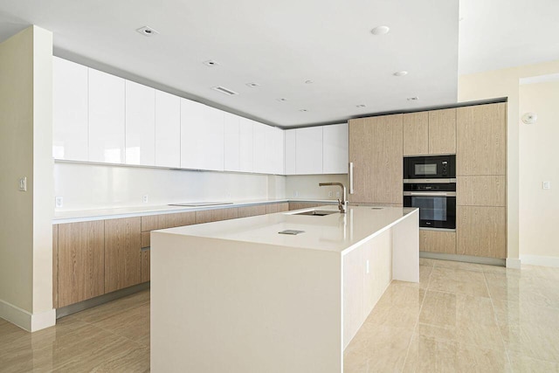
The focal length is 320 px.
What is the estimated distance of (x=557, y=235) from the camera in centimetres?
438

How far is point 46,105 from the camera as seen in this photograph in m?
2.52

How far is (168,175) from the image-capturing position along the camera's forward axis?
13.8 feet

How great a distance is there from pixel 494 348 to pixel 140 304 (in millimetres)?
2886

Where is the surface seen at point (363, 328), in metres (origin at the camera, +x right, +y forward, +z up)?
(0.66, 2.51, -1.12)

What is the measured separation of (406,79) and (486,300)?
7.94ft

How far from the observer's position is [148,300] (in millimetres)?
3092

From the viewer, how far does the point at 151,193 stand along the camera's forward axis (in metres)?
3.98

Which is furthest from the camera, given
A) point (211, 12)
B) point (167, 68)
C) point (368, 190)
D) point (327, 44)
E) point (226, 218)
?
point (368, 190)

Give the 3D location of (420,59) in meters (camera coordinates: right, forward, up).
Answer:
(1.35, 3.06, 1.21)

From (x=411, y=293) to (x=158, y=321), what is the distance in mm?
2566

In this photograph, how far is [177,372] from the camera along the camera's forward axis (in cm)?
169

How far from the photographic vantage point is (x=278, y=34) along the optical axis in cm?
253

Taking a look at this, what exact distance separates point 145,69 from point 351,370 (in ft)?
10.6

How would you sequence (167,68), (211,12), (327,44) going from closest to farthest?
(211,12) → (327,44) → (167,68)

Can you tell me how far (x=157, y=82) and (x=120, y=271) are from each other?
212 centimetres

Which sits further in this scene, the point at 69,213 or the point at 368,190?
the point at 368,190

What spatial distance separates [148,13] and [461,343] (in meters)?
3.17

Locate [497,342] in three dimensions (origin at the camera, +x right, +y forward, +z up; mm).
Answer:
(1522, 2238, -1092)

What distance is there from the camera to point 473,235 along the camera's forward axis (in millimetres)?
4527

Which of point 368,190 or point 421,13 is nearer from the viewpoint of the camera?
point 421,13

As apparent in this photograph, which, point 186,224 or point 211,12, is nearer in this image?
point 211,12

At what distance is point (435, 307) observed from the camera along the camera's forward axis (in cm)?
292
